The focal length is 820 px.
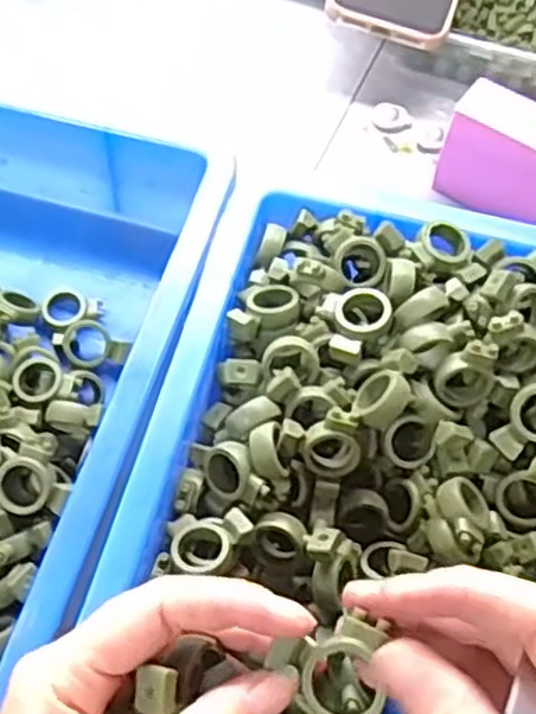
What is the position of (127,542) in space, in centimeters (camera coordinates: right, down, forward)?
(-6.0, 8.0, 34.4)

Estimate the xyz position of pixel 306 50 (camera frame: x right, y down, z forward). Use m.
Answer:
(0.028, -0.227, 0.622)

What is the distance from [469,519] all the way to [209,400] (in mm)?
132

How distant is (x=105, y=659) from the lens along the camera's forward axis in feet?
0.793

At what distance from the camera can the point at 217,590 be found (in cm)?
25.1

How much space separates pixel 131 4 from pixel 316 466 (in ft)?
1.369

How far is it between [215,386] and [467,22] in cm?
34.8

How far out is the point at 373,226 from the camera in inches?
16.98

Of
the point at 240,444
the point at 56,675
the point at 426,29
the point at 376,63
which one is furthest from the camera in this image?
the point at 376,63

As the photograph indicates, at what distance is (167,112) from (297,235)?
245 millimetres

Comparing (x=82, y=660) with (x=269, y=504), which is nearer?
(x=82, y=660)

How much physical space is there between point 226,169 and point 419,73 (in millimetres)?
214

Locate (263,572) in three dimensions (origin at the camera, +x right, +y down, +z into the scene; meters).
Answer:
(-0.002, 0.101, 0.378)

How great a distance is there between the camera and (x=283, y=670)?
9.93 inches

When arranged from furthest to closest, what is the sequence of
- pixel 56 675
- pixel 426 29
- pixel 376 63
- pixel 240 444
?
pixel 376 63 → pixel 426 29 → pixel 240 444 → pixel 56 675

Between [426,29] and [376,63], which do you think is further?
[376,63]

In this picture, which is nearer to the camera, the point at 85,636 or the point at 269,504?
the point at 85,636

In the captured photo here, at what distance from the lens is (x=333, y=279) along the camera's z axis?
0.406 metres

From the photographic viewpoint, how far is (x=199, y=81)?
62.6 centimetres

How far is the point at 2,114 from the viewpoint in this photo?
47.5 cm

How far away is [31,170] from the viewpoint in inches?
19.66

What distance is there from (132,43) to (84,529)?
0.416 meters

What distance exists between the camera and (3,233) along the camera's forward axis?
0.501 meters
